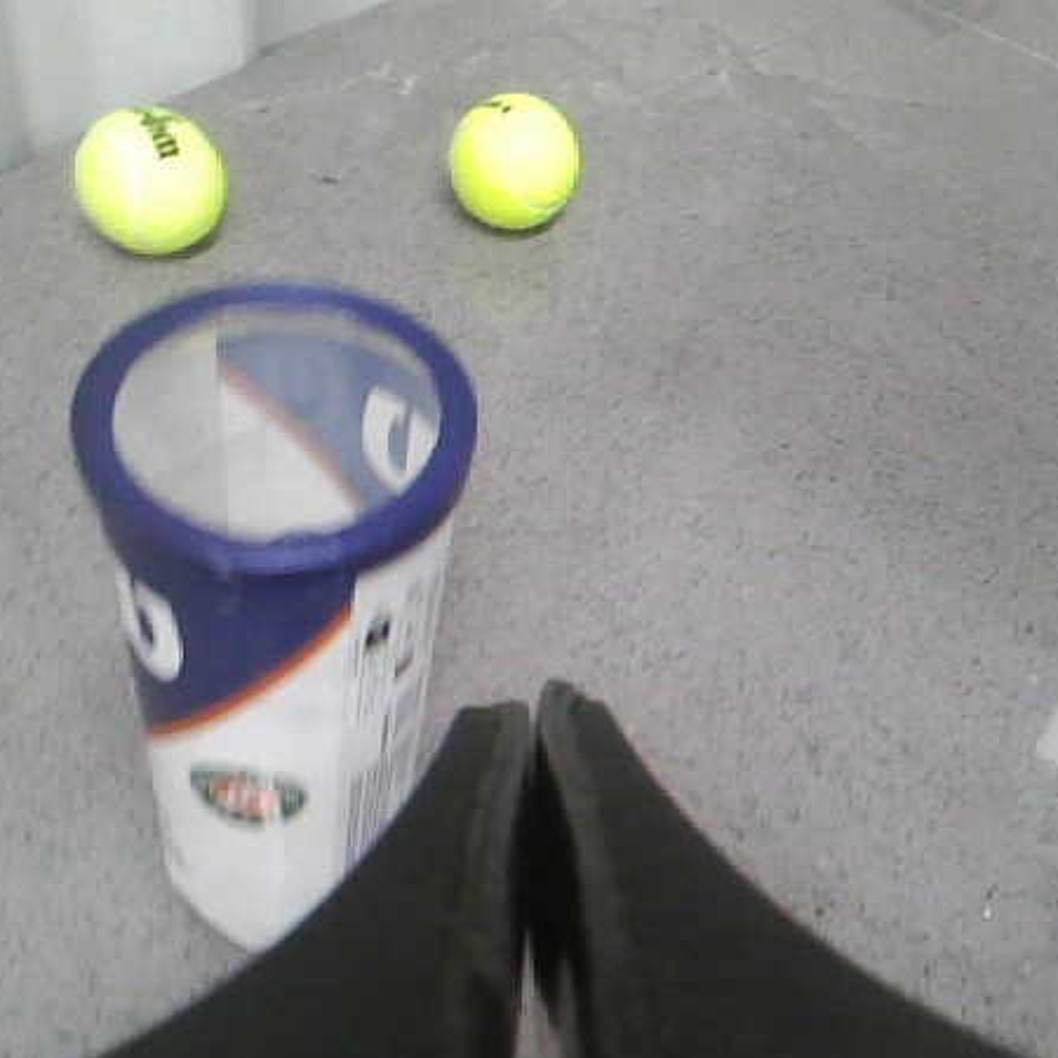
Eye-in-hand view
Operator: teleop here, will the tennis ball located at (149,175) fit between the pads at 200 millimetres open? Write 1 for yes and 0 for no.
Robot: 1
Operator: Need depth of the tennis ball located at (149,175) from the camera. No need to be exact. Use a full sentence.
Robot: The distance between the camera and the tennis ball located at (149,175) comes out to 518 millimetres.
